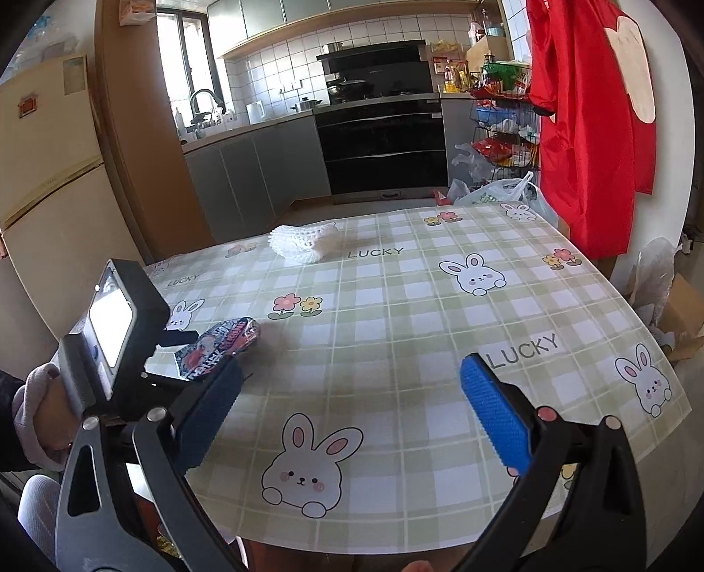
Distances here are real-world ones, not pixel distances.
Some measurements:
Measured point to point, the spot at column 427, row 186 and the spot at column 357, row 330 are 187 centimeters apart.
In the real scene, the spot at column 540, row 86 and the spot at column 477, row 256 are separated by 56 centimeters, point to point.
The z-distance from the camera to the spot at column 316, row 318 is 35 centimeters.
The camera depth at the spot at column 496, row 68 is 85 centimeters.
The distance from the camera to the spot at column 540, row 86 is 44 centimeters.
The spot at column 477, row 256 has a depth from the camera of 39 centimeters.
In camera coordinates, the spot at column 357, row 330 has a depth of 32 centimeters.
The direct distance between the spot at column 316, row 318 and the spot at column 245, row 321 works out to 9 centimeters.
